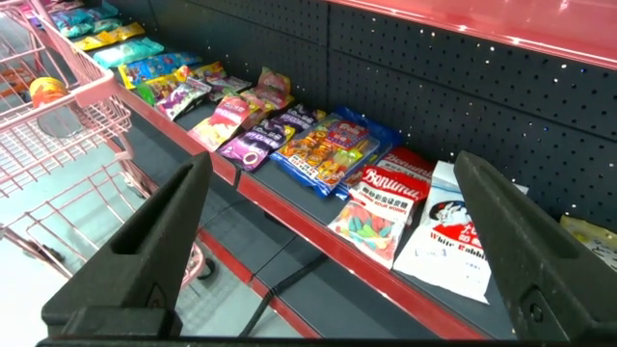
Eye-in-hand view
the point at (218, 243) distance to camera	1019 mm.
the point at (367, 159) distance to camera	648 mm.
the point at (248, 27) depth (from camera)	859 mm.
